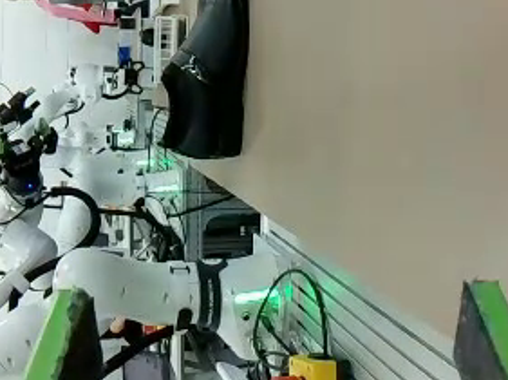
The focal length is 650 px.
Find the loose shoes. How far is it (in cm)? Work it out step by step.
Location: (201, 62)
Endpoints: (173, 57), (246, 62)
Apparent size = √((246 - 173)² + (62 - 57)²) = 73 px
Physical size ≈ 9.8 cm
Depth = focal length × physical size / apparent size = 650 × 9.8 / 73 = 87.3 cm
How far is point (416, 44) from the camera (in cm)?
43.6
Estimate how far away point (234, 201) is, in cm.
221.8
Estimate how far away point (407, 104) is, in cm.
45.0
